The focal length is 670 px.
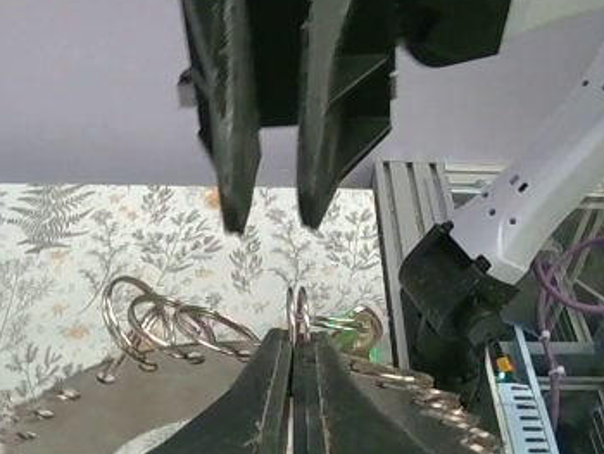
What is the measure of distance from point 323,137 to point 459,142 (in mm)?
720

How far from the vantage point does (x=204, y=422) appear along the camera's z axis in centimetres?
9.1

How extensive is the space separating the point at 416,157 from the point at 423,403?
74.0 centimetres

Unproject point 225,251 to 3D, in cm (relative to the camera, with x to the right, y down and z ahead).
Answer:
(-8.5, 2.7, 74.6)

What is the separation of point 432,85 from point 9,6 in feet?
1.588

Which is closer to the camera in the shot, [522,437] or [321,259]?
[522,437]

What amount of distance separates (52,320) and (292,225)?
0.281 meters

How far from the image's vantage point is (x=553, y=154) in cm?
50.5

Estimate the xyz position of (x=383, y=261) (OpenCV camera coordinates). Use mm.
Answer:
(92, 39, 754)

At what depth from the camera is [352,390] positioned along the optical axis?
0.104 meters

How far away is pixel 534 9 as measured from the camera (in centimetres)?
35.7

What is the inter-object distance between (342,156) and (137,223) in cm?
60.2

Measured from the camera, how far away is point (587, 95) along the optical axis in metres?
0.494

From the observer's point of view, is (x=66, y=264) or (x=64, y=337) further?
(x=66, y=264)

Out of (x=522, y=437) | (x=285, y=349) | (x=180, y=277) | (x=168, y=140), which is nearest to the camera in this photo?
(x=285, y=349)

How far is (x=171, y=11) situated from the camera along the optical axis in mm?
742

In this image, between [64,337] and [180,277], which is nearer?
[64,337]

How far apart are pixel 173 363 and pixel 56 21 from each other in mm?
694

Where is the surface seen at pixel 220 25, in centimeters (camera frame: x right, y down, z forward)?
(-2.2, -5.5, 18.7)

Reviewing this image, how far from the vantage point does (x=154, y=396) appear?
0.150 metres

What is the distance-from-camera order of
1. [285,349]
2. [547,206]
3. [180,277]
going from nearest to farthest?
1. [285,349]
2. [547,206]
3. [180,277]

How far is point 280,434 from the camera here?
89 mm

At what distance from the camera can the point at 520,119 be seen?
2.769 feet
